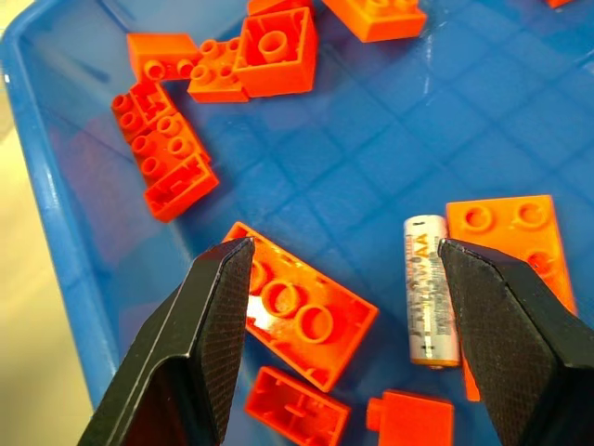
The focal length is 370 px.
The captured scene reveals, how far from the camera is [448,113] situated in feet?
0.499

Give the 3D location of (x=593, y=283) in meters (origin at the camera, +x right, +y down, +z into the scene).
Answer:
(0.096, 0.020, 0.116)

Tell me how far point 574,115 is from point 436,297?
0.091m

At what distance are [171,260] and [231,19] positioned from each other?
13.9 cm

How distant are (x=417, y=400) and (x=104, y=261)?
0.334 ft

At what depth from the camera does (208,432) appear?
0.066m

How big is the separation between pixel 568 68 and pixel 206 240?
6.49 inches

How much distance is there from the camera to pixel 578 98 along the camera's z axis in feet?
0.455

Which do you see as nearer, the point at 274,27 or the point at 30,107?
the point at 30,107

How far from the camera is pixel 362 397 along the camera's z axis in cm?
12.4

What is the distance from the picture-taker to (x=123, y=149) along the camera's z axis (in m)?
0.176

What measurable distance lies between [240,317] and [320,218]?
7.3 cm

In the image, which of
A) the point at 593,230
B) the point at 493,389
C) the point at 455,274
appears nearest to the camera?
the point at 493,389

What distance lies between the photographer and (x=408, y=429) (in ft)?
0.342

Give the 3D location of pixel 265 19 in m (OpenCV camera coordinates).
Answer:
(-0.012, -0.095, 0.170)

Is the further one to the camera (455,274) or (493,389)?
(455,274)

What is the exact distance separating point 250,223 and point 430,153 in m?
0.081

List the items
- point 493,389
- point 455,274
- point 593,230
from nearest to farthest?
1. point 493,389
2. point 455,274
3. point 593,230

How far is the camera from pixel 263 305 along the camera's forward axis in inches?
5.21

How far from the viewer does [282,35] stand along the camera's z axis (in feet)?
0.536

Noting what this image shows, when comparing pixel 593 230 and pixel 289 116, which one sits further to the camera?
pixel 289 116

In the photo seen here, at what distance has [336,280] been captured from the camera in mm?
142

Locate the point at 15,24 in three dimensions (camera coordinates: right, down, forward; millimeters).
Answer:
(-122, -87, 160)
